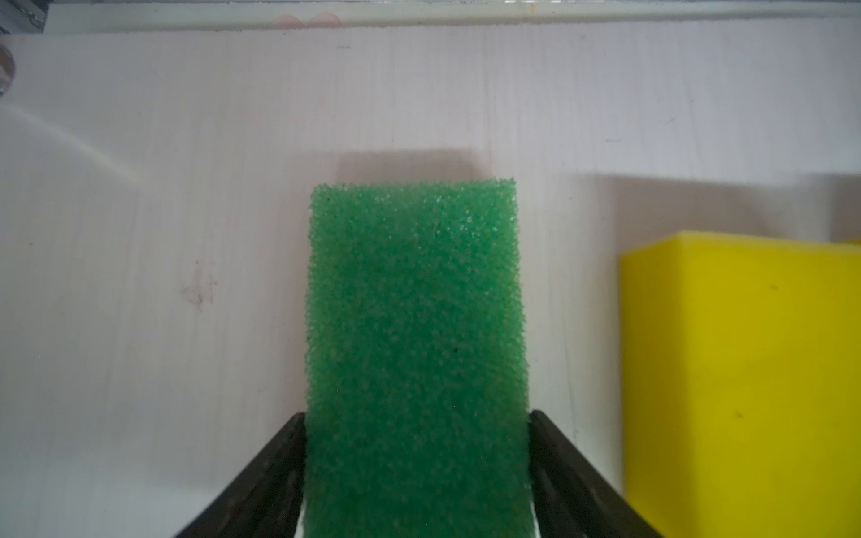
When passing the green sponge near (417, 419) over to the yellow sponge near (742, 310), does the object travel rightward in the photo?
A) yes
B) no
A)
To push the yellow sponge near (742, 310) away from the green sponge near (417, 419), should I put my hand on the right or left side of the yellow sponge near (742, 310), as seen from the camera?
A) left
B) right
A)
